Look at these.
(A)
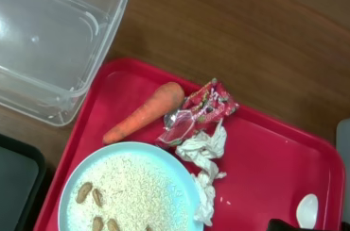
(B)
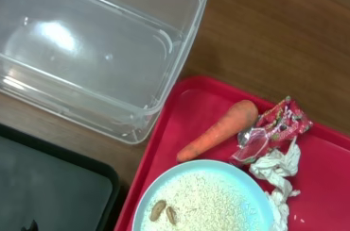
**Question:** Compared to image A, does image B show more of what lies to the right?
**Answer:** No

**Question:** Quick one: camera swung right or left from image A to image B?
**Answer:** Left

